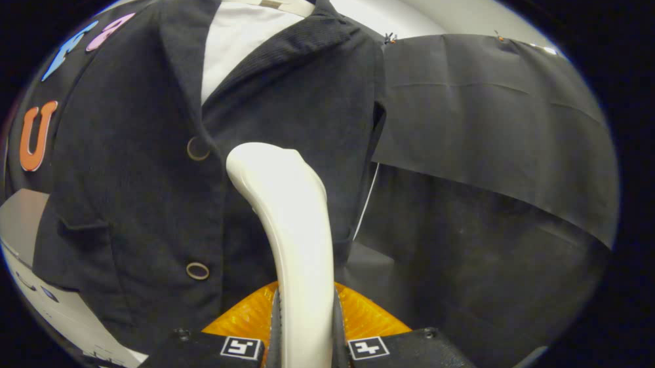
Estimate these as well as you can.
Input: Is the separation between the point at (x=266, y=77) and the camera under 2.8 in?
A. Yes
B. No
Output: B
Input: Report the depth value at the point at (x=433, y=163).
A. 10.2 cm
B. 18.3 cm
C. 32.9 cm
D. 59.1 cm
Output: D
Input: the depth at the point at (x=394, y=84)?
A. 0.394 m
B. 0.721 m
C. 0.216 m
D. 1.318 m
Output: B
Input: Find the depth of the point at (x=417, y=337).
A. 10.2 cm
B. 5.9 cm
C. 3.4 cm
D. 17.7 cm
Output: B
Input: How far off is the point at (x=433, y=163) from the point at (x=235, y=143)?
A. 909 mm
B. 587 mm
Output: B
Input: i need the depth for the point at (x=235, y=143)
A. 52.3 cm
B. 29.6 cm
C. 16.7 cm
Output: C
